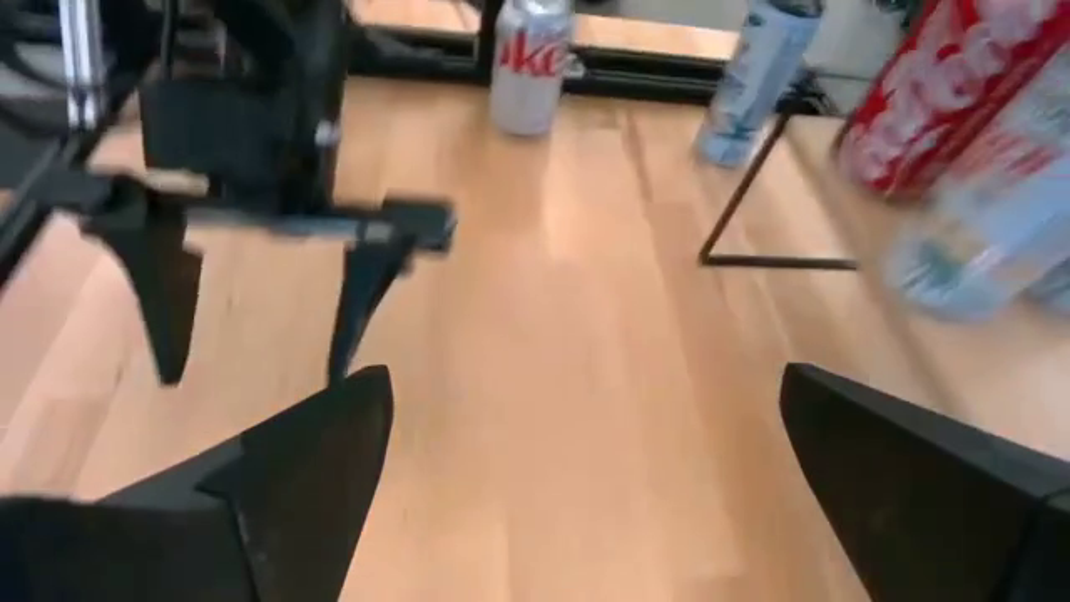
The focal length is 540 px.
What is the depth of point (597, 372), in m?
0.384
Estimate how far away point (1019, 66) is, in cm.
23.2
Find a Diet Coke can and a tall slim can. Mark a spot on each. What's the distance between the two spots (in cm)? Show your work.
Diet Coke can: at (529, 67), depth ≈ 47.1 cm
Tall slim can: at (748, 76), depth ≈ 48.1 cm
Gap across the image ≈ 19.5 cm
Depth gap = 48.1 - 47.1 = 1.0 cm
Total distance = sqrt(gap across the image^2 + depth gap^2) = sqrt(19.5^2 + 1.0^2) = 19.5 cm
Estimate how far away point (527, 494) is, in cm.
32.4
